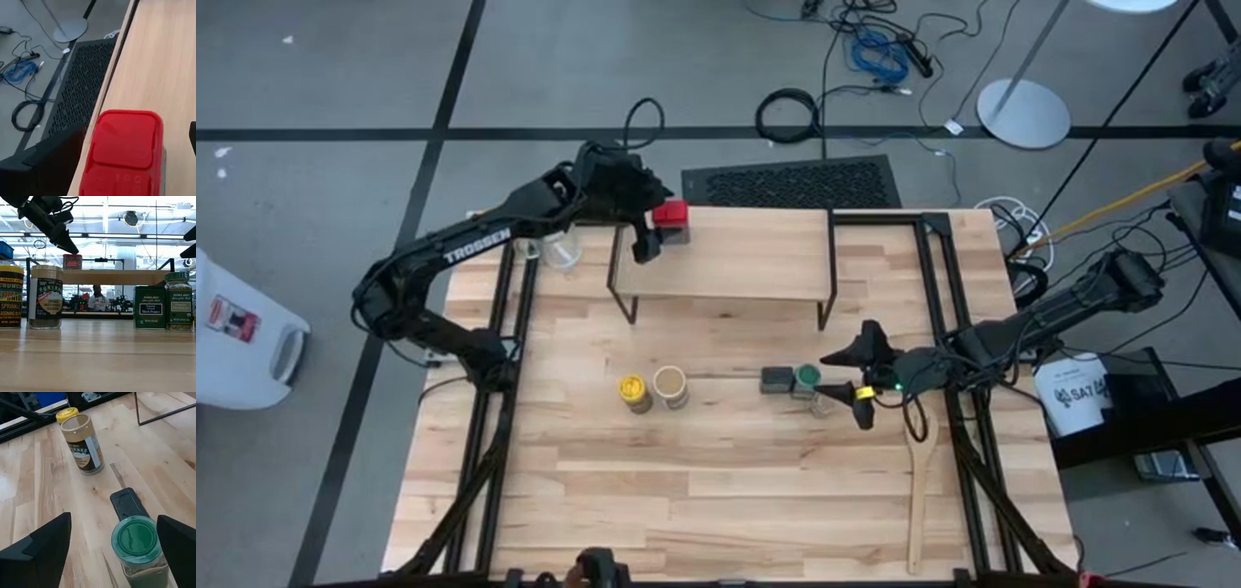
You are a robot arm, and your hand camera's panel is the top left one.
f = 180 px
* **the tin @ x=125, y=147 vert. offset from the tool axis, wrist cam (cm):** down by 1
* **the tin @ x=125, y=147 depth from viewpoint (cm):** 11
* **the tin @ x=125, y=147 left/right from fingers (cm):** left by 1
